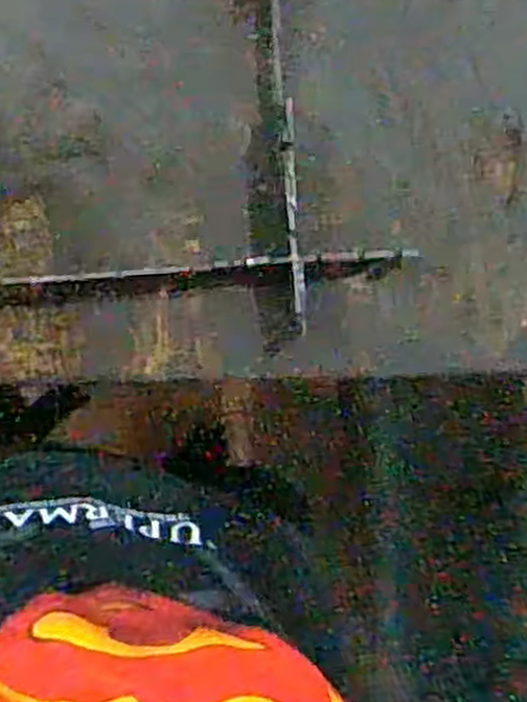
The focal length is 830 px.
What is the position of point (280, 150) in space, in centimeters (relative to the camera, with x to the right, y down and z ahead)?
(1.2, -13.9, 56.1)

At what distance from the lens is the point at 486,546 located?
894 millimetres

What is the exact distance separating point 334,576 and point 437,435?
0.241 m

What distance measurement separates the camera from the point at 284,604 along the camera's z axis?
3.486 feet

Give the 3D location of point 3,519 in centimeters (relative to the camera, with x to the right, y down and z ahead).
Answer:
(-11.9, 7.6, 39.0)

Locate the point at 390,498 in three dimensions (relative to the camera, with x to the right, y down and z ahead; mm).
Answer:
(147, 167, 970)

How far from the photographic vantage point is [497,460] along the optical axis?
2.761ft

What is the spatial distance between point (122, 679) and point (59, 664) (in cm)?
2.3

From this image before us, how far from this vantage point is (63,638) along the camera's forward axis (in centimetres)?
31.6

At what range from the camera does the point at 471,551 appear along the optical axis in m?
0.915

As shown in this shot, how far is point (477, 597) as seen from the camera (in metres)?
0.932

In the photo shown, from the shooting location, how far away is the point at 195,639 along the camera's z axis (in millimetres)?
343

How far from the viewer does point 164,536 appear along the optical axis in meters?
0.417

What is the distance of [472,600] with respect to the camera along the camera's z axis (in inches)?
36.97

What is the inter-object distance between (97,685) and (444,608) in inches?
29.03
